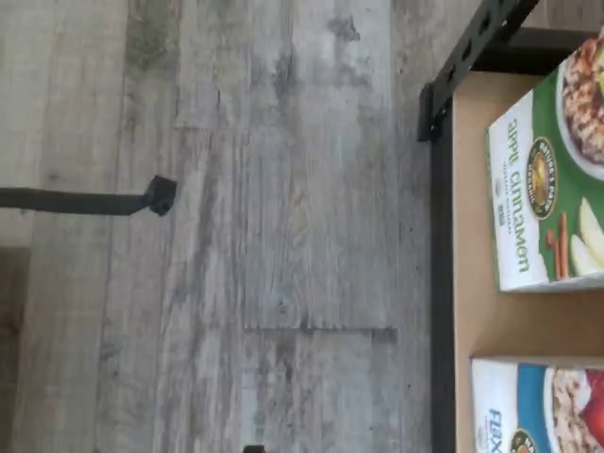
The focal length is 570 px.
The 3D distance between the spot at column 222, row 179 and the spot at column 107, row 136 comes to 0.110 meters.
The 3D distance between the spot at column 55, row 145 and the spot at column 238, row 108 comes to 0.165 meters.
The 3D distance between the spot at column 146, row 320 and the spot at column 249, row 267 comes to 0.097 meters.
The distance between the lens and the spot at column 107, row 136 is 0.512 meters.
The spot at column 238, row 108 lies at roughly 0.521 meters from the camera.
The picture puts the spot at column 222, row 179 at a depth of 0.508 meters.
